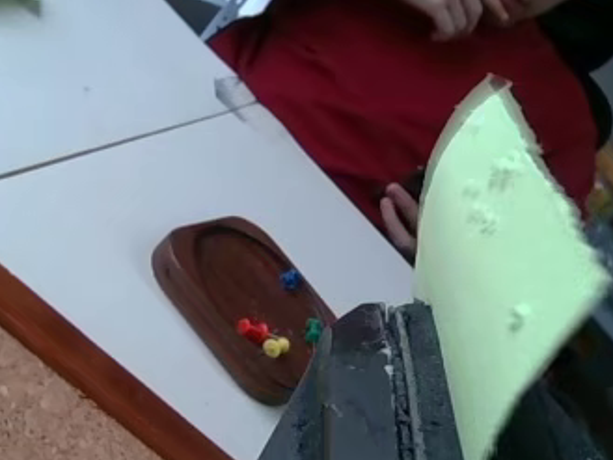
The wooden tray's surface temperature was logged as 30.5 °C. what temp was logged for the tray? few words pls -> 30.5 °C
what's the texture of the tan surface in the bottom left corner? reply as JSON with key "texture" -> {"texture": "speckled, cork-like"}
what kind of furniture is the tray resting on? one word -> table
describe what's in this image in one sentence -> A dark gripper holds a pale green sheet near a brown wooden tray with a few colorful pushpins on a white table, with a person in red behind it.
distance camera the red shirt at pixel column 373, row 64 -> Roughly 81.7 cm
